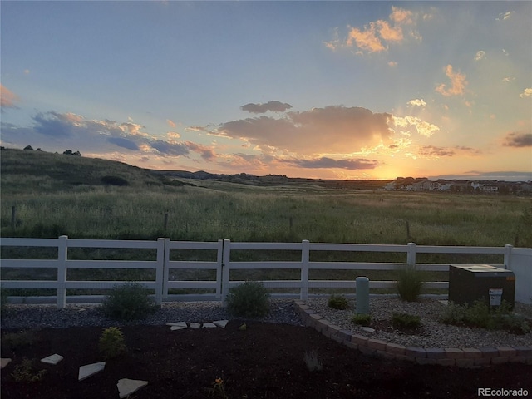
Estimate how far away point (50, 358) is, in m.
4.33
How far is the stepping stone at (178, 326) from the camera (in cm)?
568.0
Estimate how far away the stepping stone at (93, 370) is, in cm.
411.3
